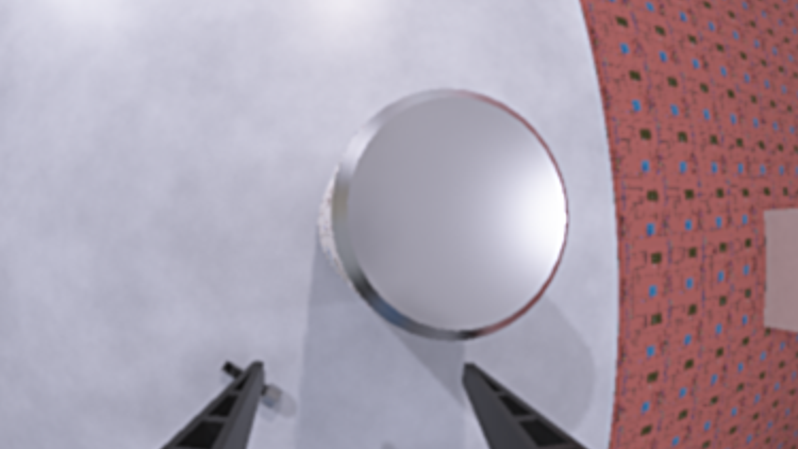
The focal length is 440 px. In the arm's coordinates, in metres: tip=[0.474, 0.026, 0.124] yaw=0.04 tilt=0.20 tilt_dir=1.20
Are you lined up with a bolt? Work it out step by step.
Bolt: at (269, 392)
Going straight down, the gripper lands at: (344, 330)
Gap right in the image ≈ -0.039 m
Gap up in the image ≈ -0.030 m
Image right, in the arm's axes = (cos(yaw), sin(yaw)) = (cos(0.04), sin(0.04)) = (0.999, 0.040)
Image up, in the arm's axes = (-sin(yaw), cos(yaw)) = (-0.040, 0.999)
Move = gap right × image right + gap up × image up = -0.039 × (0.999, 0.040) + (-0.030) × (-0.040, 0.999) = (-0.038, -0.032) m
Goal = tip + move = (0.474, 0.026) + (-0.038, -0.032) = (0.436, -0.006) m
Length of the move = √((-0.038)² + (-0.032)²) = 0.050 m
Lined up (within 0.02 m)? 0.050 ≥ 0.02, so no
